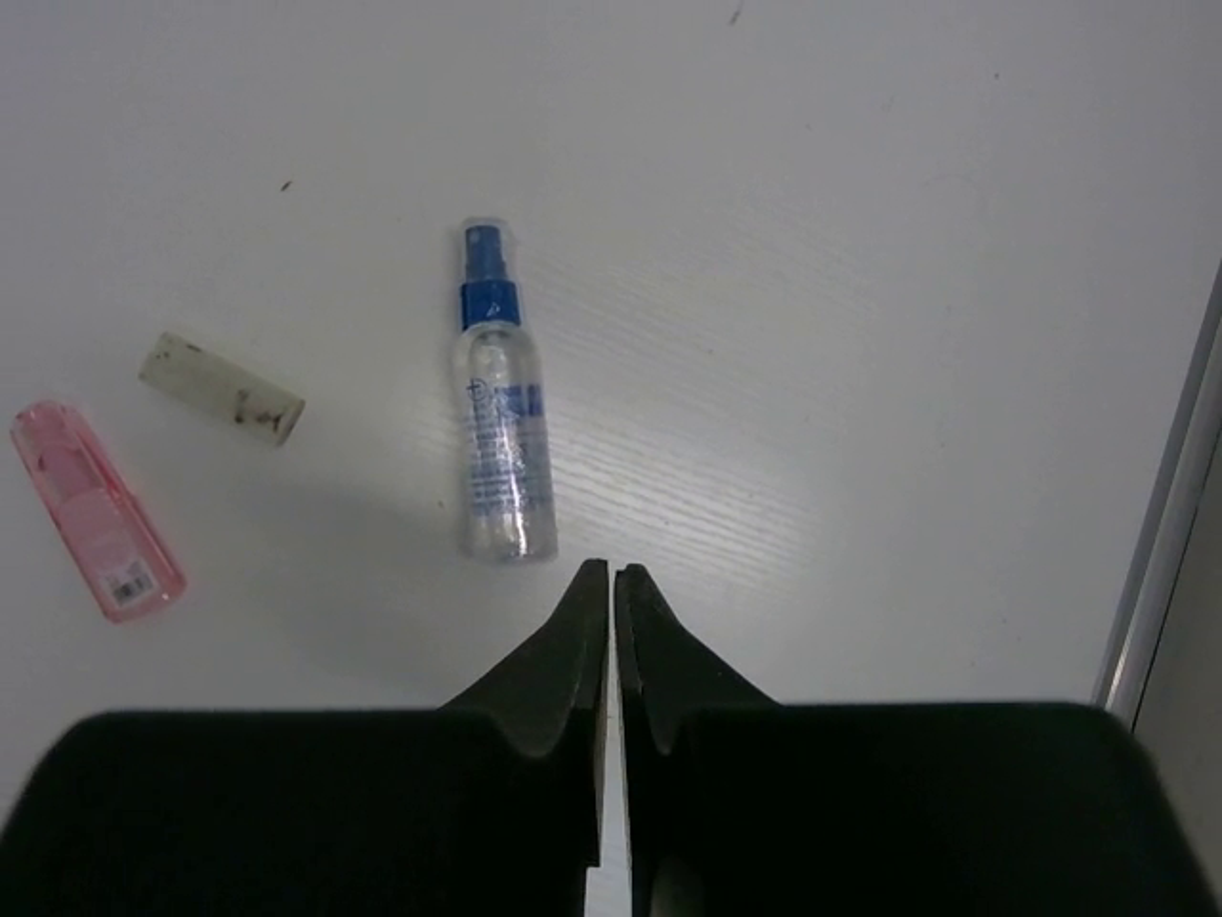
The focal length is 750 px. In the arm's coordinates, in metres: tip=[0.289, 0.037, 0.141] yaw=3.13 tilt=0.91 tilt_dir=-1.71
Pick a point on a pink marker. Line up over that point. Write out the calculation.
Pink marker: at (134, 577)
Where the gripper would land: (555, 541)
Offset right in the picture ≈ -0.150 m
Offset up in the picture ≈ -0.012 m
Picture right, in the arm's axes = (cos(yaw), sin(yaw)) = (cos(3.13), sin(3.13)) = (-1.000, 0.012)
Picture up, in the arm's axes = (-sin(yaw), cos(yaw)) = (-0.012, -1.000)
Move = offset right · picture right + offset up · picture up = -0.150 · (-1.000, 0.012) + (-0.012) · (-0.012, -1.000) = (0.150, 0.010) m
Target = tip + move = (0.289, 0.037) + (0.150, 0.010) = (0.439, 0.047) m
Distance to move = √(0.150² + 0.010²) = 0.150 m
Lined up already (within 0.02 m)? 0.150 ≥ 0.02, so no
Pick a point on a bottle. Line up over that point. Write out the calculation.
Bottle: at (510, 511)
Where the gripper would land: (555, 541)
Offset right in the picture ≈ -0.017 m
Offset up in the picture ≈ 0.012 m
Picture right, in the arm's axes = (cos(yaw), sin(yaw)) = (cos(3.13), sin(3.13)) = (-1.000, 0.012)
Picture up, in the arm's axes = (-sin(yaw), cos(yaw)) = (-0.012, -1.000)
Move = offset right · picture right + offset up · picture up = -0.017 · (-1.000, 0.012) + 0.012 · (-0.012, -1.000) = (0.017, -0.012) m
Target = tip + move = (0.289, 0.037) + (0.017, -0.012) = (0.306, 0.025) m
Distance to move = √(0.017² + (-0.012)²) = 0.021 m
Lined up already (within 0.02 m)? 0.021 ≥ 0.02, so no
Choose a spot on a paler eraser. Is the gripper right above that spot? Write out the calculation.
Paler eraser: at (197, 377)
Where the gripper would land: (555, 541)
Offset right in the picture ≈ -0.132 m
Offset up in the picture ≈ 0.061 m
Picture right, in the arm's axes = (cos(yaw), sin(yaw)) = (cos(3.13), sin(3.13)) = (-1.000, 0.012)
Picture up, in the arm's axes = (-sin(yaw), cos(yaw)) = (-0.012, -1.000)
Move = offset right · picture right + offset up · picture up = -0.132 · (-1.000, 0.012) + 0.061 · (-0.012, -1.000) = (0.131, -0.063) m
Target = tip + move = (0.289, 0.037) + (0.131, -0.063) = (0.420, -0.026) m
Distance to move = √(0.131² + (-0.063)²) = 0.145 m
Lined up (within 0.02 m)? 0.145 ≥ 0.02, so no
